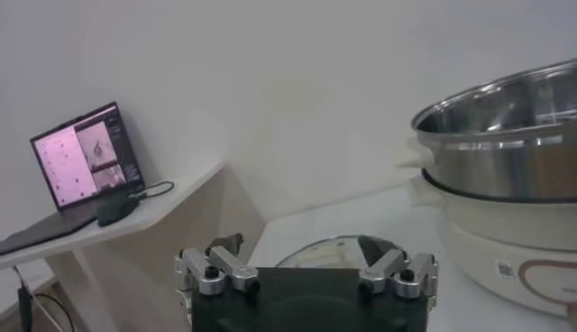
Which one is closer up, the surface at (267, 178) or the surface at (363, 97)? -> The surface at (363, 97).
I'm trying to figure out if the surface at (370, 127) or the surface at (59, 131) is closer to the camera. Which? -> The surface at (370, 127).
Which lies at a shorter distance from the camera: the surface at (90, 46) or the surface at (535, 267)? -> The surface at (535, 267).
Give me the range from the camera to the surface at (28, 117). -> 93 centimeters.
Please give distance of the surface at (535, 267) from the surface at (59, 131). -> 115 centimeters.
